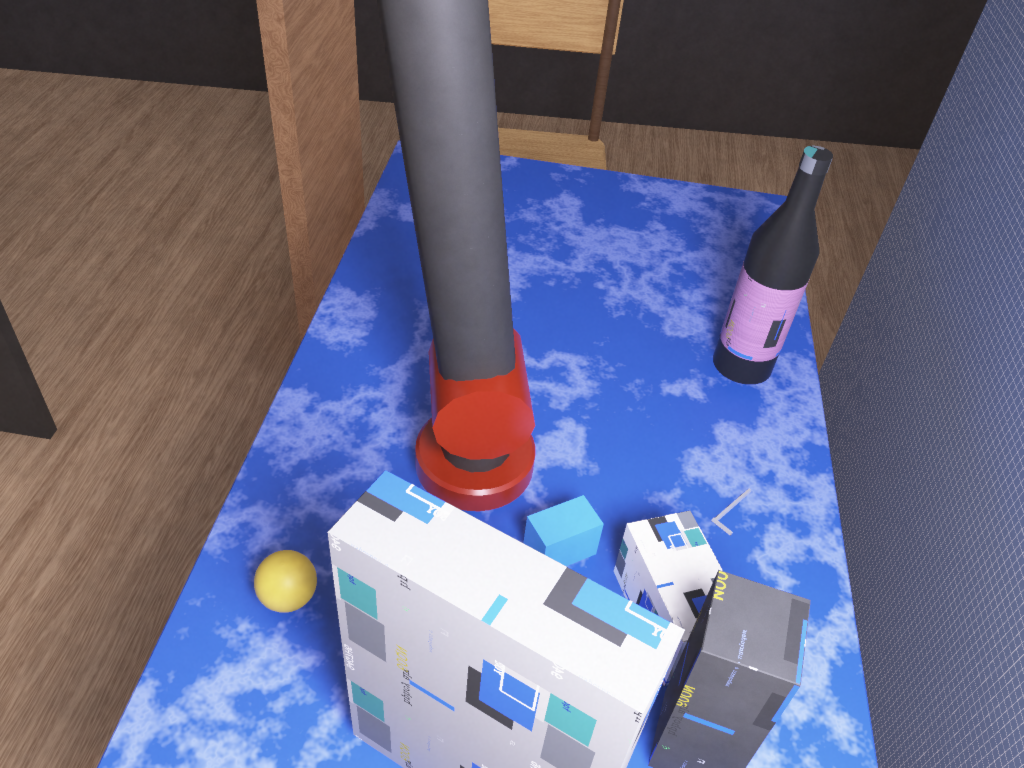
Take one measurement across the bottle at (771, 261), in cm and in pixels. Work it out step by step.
Real span ≈ 7.4 cm
Opposite edges: (746, 253), (810, 275)
Span in pixels = √((810 - 746)² + (275 - 253)²) = 68 px
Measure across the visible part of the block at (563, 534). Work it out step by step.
Real span ≈ 6.1 cm
Opposite edges: (553, 507), (574, 562)
Span in pixels = √((574 - 553)² + (562 - 507)²) = 59 px
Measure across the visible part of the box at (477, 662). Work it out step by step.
Real span ≈ 21.4 cm
Opposite edges: (335, 586), (634, 746)
Span in pixels = √((634 - 335)² + (746 - 586)²) = 339 px
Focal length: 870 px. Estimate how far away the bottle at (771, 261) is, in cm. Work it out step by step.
Distance from the camera = focal length × real span / span in pixels = 870 × 7.4 / 68 = 94.7 cm
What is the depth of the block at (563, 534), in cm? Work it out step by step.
Distance from the camera = focal length × real span / span in pixels = 870 × 6.1 / 59 = 89.9 cm
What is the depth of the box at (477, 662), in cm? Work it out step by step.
Distance from the camera = focal length × real span / span in pixels = 870 × 21.4 / 339 = 54.9 cm
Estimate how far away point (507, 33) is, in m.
2.061
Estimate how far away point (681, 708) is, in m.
0.659
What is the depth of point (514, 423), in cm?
83.6
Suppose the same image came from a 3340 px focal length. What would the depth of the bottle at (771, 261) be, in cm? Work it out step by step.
Distance from the camera = focal length × real span / span in pixels = 3340 × 7.4 / 68 = 363.5 cm
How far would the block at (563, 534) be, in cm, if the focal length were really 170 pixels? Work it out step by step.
Distance from the camera = focal length × real span / span in pixels = 170 × 6.1 / 59 = 17.6 cm
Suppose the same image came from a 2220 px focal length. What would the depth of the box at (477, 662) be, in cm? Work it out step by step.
Distance from the camera = focal length × real span / span in pixels = 2220 × 21.4 / 339 = 140.1 cm
